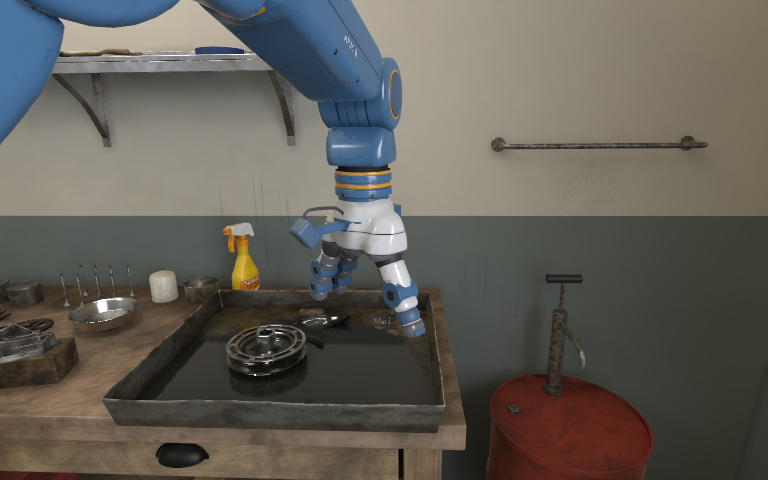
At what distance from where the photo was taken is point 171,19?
46.06 inches

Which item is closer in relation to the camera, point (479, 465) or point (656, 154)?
point (656, 154)

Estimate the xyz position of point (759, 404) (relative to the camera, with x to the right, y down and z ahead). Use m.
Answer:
(1.169, 0.512, 1.383)

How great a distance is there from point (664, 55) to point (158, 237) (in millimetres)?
1485

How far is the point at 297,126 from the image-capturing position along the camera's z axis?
122.9 centimetres

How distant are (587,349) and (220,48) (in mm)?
1315

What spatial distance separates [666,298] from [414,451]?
95.1 cm

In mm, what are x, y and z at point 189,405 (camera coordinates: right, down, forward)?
(-315, 268, 719)

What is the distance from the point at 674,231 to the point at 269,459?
1203mm

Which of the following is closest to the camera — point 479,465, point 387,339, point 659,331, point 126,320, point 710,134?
point 387,339

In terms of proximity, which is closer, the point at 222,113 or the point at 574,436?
the point at 574,436

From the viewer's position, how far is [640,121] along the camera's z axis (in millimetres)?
1184

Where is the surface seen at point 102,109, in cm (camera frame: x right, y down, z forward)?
(-78.3, -36.3, 123.6)

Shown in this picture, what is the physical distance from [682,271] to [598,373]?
393mm

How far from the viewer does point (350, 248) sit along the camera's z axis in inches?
18.01

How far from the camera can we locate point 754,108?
1.162 metres

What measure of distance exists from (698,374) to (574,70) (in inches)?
39.54

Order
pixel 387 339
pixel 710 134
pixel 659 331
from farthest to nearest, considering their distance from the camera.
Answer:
pixel 659 331
pixel 710 134
pixel 387 339

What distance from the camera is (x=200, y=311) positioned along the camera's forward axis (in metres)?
1.068

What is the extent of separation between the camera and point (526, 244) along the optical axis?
1289 millimetres

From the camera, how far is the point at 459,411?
0.775m

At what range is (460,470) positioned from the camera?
1511mm

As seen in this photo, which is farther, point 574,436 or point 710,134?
point 710,134
